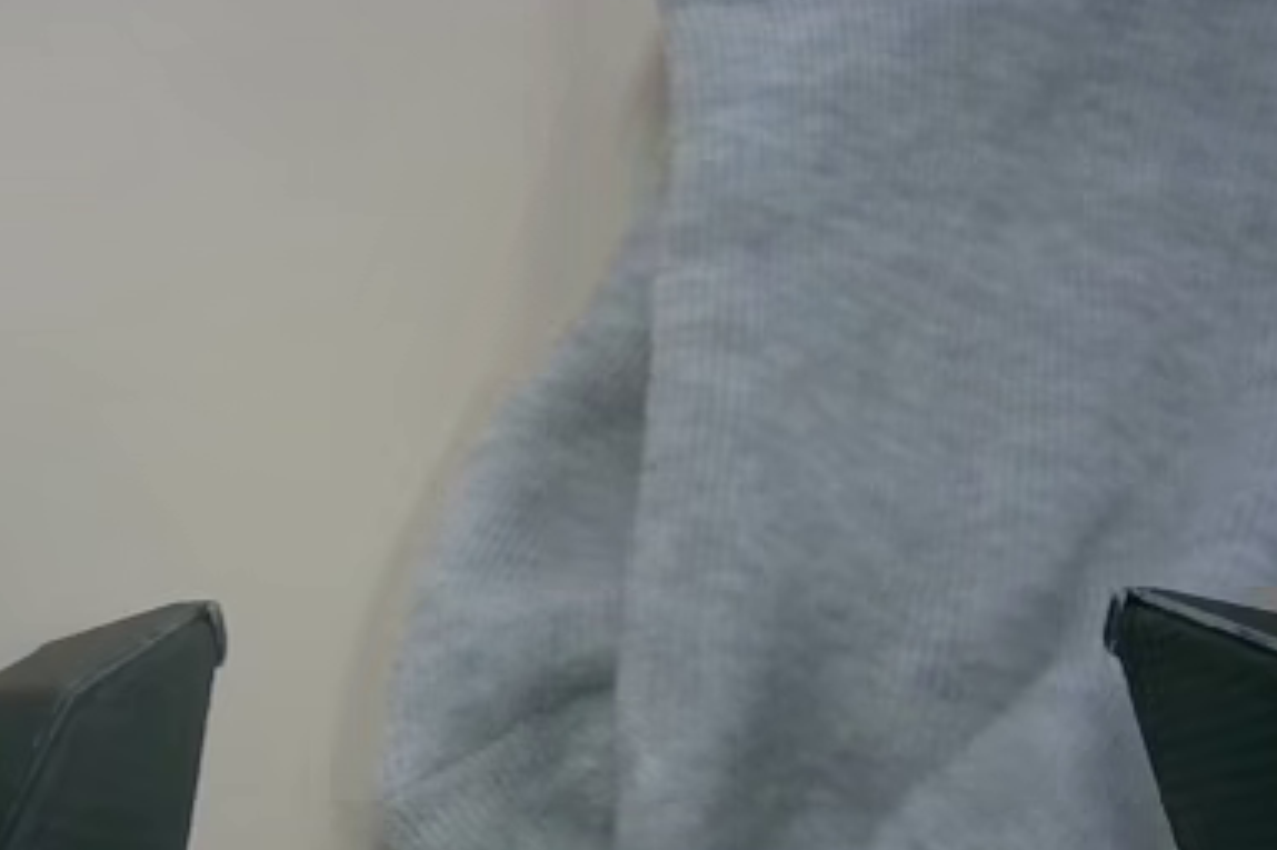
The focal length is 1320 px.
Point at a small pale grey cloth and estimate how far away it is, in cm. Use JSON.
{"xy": [771, 781], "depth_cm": 12.2}
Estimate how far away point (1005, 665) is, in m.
0.13
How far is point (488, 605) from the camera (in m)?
0.14
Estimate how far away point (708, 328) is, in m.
0.14
